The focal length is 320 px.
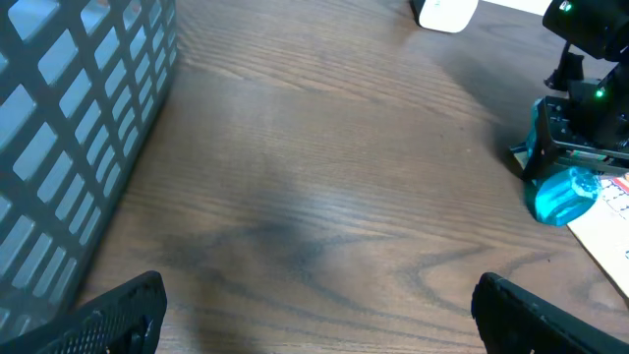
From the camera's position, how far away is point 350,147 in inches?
14.29

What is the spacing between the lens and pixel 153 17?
232mm

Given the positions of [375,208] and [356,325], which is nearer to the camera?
[356,325]

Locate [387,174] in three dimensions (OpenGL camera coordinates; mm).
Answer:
(78, 4, -356)

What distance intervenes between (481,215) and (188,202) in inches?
12.17

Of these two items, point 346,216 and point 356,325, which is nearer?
point 356,325

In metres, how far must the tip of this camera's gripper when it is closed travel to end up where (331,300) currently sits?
0.192

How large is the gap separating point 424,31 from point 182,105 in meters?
0.407

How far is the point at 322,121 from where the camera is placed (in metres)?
0.373

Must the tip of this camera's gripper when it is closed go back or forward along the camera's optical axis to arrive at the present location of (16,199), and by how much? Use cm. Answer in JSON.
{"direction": "forward", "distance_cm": 4.1}

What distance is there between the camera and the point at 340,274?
286 millimetres

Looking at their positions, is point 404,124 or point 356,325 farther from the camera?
point 404,124

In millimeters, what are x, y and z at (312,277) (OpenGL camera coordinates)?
(-5, -87, -279)

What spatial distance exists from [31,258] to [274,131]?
233mm

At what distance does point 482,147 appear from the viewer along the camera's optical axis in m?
0.415

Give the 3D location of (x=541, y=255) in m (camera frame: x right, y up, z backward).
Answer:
(0.247, -0.085, -0.349)

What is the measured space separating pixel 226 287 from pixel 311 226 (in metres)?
0.092

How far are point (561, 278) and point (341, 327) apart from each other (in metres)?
0.255

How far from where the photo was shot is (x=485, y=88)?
1.592 ft

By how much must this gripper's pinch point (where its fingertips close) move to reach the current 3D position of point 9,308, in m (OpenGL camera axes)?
(-0.145, -0.028, -0.055)

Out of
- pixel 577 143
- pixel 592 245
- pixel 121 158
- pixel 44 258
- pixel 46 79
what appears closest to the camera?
pixel 46 79

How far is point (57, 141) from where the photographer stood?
0.154m

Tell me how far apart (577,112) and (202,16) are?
0.442 m

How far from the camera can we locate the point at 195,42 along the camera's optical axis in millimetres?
389

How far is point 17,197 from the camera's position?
0.136m

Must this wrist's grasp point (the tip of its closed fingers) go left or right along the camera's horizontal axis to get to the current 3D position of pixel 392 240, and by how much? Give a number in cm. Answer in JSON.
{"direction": "right", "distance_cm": 7.5}

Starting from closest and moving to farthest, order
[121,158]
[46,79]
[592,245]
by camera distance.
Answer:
1. [46,79]
2. [121,158]
3. [592,245]
